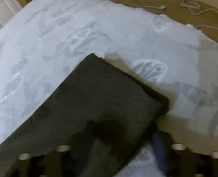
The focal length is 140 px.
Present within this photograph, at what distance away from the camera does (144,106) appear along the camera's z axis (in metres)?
0.121

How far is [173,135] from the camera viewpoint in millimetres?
106

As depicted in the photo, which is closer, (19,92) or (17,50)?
(19,92)

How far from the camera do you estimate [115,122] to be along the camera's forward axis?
0.403 ft

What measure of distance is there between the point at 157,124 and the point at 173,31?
0.136 m

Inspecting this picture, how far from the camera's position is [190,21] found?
2.447 ft

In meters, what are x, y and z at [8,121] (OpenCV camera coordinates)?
(-0.188, 0.060, 0.196)

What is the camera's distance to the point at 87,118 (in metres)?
0.135

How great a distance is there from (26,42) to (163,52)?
0.379 m

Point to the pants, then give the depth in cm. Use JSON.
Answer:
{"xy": [87, 102], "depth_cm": 14.4}

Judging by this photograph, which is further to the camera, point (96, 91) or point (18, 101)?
point (18, 101)

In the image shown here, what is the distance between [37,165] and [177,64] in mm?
162

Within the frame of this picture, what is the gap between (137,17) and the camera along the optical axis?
0.213 meters

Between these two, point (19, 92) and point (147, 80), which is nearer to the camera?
point (147, 80)

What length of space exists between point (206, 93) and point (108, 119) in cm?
10.4

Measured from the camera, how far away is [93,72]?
16.4 cm

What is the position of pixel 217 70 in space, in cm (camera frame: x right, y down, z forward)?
(12.3, -2.0, 11.9)

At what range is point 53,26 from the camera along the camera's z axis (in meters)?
0.315
